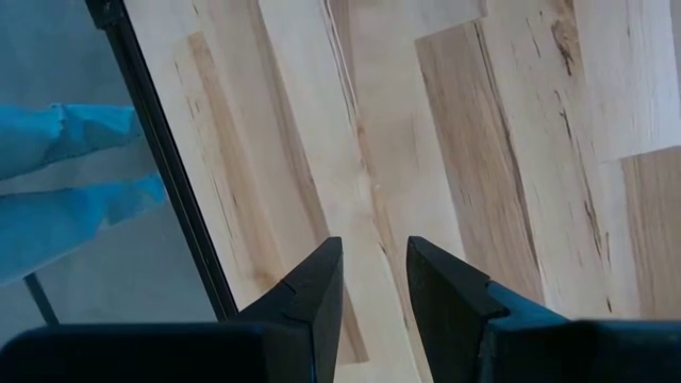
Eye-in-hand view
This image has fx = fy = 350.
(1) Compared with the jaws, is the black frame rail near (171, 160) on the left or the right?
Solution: left
